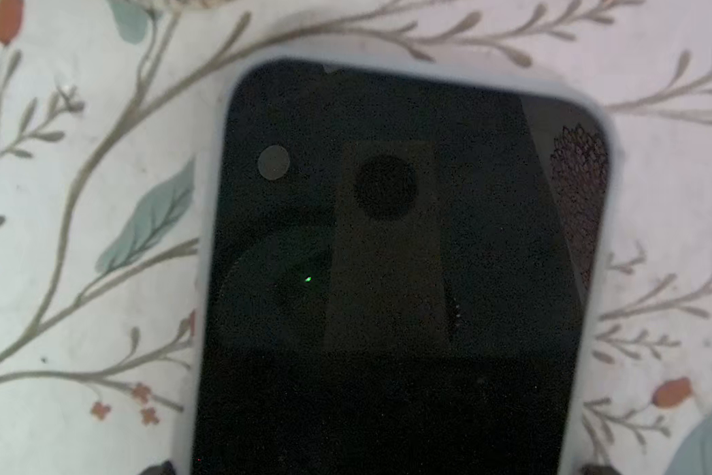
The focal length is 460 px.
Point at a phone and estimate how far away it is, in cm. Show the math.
Position in the image: (397, 253)
Opposite edges: (201, 346), (573, 394)
Span in the image = √((573 − 201)² + (394 − 346)²) = 375 px
True span ≈ 7.5 cm
Distance from the camera = focal length × true span ÷ span in the image = 460 × 7.5 ÷ 375 = 9.2 cm
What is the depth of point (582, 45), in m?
0.090
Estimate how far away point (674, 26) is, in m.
0.089
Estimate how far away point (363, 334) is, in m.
0.090
